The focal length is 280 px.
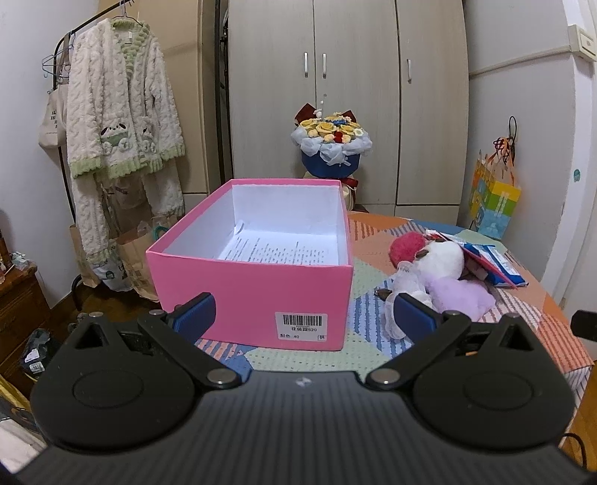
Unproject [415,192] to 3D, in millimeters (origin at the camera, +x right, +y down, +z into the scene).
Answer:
(511, -168, 1168)

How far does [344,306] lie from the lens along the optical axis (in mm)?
244

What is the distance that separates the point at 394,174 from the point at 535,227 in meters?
0.640

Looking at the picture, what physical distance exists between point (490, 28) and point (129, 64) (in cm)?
146.0

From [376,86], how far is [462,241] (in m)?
0.801

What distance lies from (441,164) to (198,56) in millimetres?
1212

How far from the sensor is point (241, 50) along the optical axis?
940mm

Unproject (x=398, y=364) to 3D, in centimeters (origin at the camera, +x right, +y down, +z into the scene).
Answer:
(2.5, 3.5, 6.3)

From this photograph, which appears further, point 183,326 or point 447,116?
point 447,116

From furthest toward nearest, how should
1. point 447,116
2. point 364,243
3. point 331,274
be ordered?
point 447,116
point 364,243
point 331,274

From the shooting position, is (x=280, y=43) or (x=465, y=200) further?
(x=465, y=200)

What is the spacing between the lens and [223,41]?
43.60 inches

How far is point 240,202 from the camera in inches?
20.44

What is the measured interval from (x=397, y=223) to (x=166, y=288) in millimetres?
518

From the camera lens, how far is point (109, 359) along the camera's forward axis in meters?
0.055

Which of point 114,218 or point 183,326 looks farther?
point 114,218

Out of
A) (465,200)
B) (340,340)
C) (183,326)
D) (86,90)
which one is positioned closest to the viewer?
(183,326)

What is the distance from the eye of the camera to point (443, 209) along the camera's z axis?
119.6cm

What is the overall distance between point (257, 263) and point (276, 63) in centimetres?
100.8

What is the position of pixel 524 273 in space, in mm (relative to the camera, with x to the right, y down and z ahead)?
(415, 81, 389)

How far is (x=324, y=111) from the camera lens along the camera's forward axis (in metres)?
1.043

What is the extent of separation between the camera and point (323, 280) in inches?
9.09

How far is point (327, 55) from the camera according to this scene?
37.34 inches
